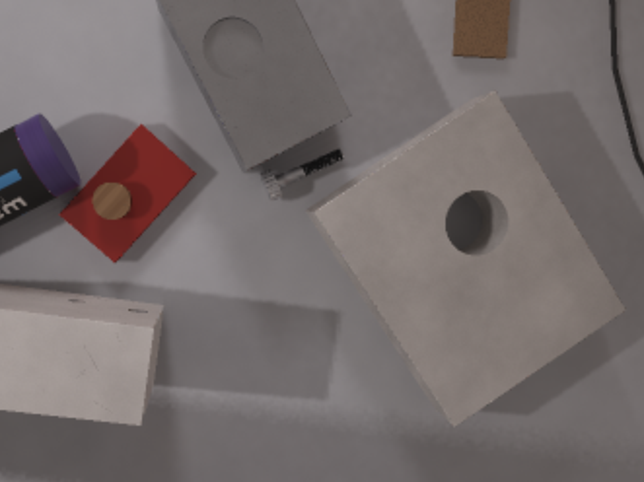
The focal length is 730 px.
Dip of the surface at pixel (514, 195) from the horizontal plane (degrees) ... 1
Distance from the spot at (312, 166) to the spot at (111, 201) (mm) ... 125
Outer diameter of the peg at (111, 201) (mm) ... 22
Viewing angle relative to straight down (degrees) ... 9
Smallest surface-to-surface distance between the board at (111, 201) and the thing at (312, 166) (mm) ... 39
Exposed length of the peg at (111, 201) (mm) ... 10
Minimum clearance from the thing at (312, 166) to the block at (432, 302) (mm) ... 14
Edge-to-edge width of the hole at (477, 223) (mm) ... 40
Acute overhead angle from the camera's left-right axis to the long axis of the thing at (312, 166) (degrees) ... 23
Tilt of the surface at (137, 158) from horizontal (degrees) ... 0
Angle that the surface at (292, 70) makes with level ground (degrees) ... 0
